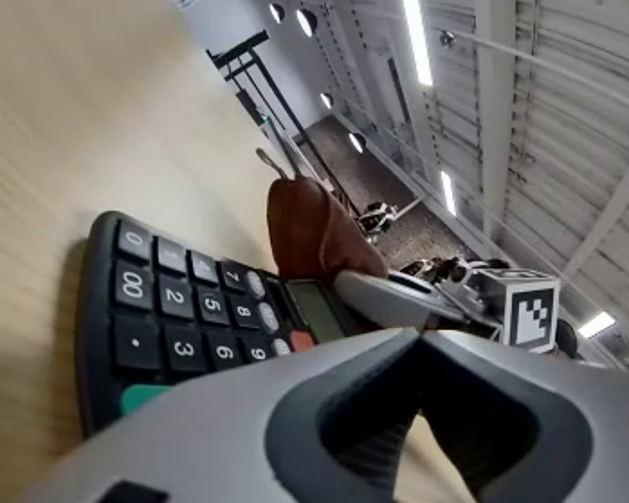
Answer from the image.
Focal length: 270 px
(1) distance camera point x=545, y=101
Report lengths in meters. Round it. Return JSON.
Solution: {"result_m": 1.68}
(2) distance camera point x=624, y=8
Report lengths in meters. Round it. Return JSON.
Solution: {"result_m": 0.48}
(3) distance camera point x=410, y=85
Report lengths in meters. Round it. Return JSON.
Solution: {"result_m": 3.57}
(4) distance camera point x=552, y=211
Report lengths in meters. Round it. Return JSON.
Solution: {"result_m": 2.62}
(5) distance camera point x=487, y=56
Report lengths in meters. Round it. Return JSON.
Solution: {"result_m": 1.69}
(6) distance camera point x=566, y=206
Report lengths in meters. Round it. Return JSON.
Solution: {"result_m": 2.29}
